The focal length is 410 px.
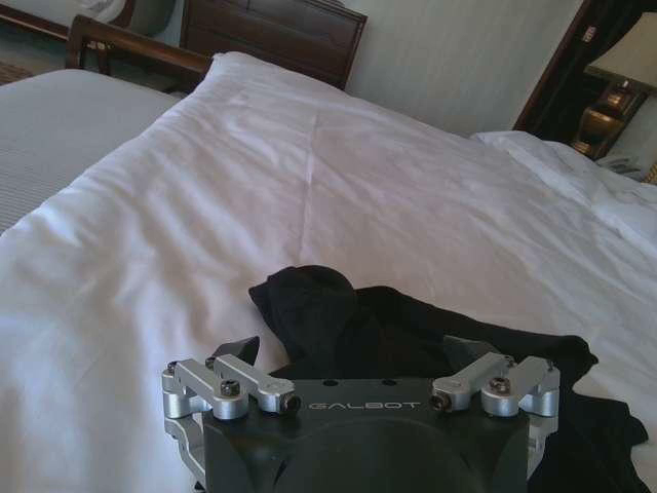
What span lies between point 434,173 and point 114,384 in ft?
2.728

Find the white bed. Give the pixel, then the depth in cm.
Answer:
(309, 185), 66.1 cm

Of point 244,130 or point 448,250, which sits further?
point 244,130

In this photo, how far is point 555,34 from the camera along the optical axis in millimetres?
3123

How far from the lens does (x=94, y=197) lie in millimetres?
458

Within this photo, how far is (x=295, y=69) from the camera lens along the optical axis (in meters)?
2.780

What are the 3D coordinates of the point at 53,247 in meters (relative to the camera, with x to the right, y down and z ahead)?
(-0.254, -0.005, 0.371)

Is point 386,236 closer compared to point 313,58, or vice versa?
point 386,236

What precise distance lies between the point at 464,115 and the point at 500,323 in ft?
10.868

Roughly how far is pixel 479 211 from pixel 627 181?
36.98 inches

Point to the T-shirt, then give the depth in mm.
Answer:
(411, 325), 408 mm

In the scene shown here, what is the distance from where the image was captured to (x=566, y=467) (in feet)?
1.073

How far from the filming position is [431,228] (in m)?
0.679

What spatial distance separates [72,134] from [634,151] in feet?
8.663

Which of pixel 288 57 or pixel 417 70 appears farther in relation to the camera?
pixel 417 70

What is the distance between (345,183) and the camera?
0.717 m

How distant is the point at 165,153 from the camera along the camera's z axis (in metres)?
0.610

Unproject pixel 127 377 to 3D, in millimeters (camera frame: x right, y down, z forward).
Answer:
(-142, 88, 284)

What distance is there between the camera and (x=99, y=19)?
2394mm
